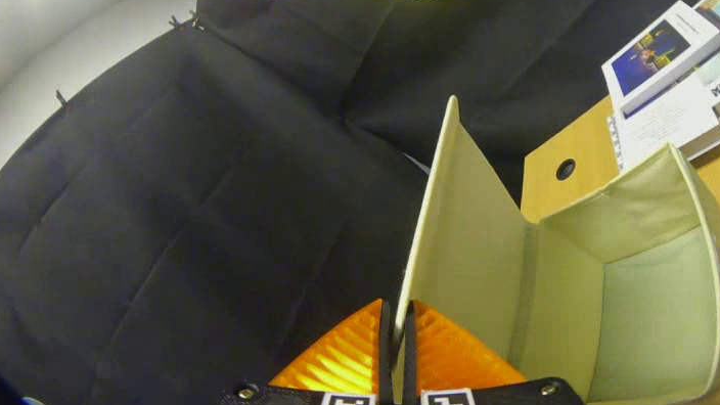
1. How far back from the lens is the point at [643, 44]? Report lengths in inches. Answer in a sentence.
The range from the camera to the point at [643, 44] is 13.9 inches.
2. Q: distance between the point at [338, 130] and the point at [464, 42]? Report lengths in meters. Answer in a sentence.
In the real scene, the point at [338, 130] and the point at [464, 42] are separated by 0.482 meters, point to point.
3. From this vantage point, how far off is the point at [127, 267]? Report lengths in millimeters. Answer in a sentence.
The camera sees the point at [127, 267] at a depth of 652 millimeters.
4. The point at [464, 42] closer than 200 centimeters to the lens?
yes
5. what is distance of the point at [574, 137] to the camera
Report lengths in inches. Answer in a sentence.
Looking through the camera, the point at [574, 137] is about 26.1 inches away.
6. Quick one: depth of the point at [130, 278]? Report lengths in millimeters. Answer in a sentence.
Along the camera's viewing axis, the point at [130, 278] is 645 millimeters out.
